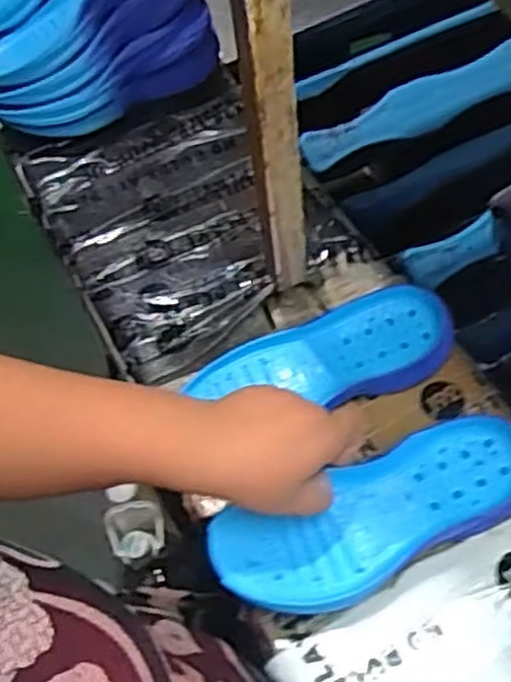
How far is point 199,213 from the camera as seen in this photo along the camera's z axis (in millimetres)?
725

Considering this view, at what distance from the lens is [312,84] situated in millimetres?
887

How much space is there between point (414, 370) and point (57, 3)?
47.9 cm

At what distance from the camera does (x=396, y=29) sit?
90.0cm

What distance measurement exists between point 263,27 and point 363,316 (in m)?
0.265

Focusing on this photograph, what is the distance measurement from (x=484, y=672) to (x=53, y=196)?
529 mm

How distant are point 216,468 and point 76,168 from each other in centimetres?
39.4

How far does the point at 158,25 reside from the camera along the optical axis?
28.84 inches

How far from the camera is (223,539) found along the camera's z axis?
53.0 centimetres

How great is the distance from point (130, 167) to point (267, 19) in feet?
1.188

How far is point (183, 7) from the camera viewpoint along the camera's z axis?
74.2cm

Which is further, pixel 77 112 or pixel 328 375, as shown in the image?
pixel 77 112

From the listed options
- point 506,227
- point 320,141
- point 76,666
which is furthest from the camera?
point 320,141

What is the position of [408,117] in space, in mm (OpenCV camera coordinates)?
(166, -244, 856)

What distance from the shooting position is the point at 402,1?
2.949ft

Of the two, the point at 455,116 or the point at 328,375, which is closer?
the point at 328,375

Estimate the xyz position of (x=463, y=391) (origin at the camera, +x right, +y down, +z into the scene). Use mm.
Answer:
(162, 38, 618)

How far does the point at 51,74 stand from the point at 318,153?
0.910ft

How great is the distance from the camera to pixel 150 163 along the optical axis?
0.756m

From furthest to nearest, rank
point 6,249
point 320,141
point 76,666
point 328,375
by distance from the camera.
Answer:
point 6,249
point 320,141
point 328,375
point 76,666

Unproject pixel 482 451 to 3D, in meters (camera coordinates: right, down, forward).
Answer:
(0.160, 0.077, 0.565)

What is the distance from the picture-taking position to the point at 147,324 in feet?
2.182
